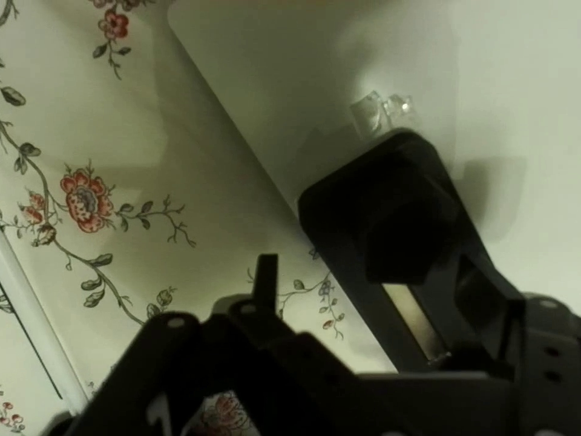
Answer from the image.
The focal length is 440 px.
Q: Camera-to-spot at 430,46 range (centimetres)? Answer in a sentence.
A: The spot at 430,46 lies at roughly 17.8 cm from the camera.
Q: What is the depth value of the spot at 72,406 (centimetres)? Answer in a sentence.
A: The spot at 72,406 lies at roughly 24.1 cm from the camera.
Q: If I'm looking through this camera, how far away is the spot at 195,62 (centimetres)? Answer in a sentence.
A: Measured from the camera, the spot at 195,62 is 17.5 cm away.
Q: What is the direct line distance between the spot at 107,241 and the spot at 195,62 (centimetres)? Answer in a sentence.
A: The segment joining the spot at 107,241 and the spot at 195,62 has a length of 9.1 cm.
